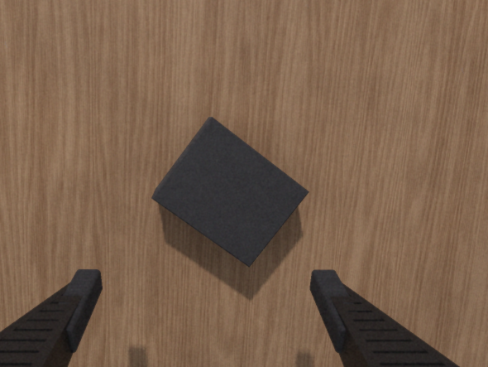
in-plane offset from the tool axis to the box at (229,192) ... 11 millimetres right / 23 millimetres up
the spot at pixel (96,342) left/right from fingers ... 64 millimetres left
Tool tip up/down in camera frame to the spot at pixel (96,342) ... Down
Tool tip up/down in camera frame to the spot at pixel (294,152) ... Up
end effector to the box at (229,192) axial ... 36 millimetres
the spot at pixel (294,152) offset from gripper (L/R) ... 48 millimetres right
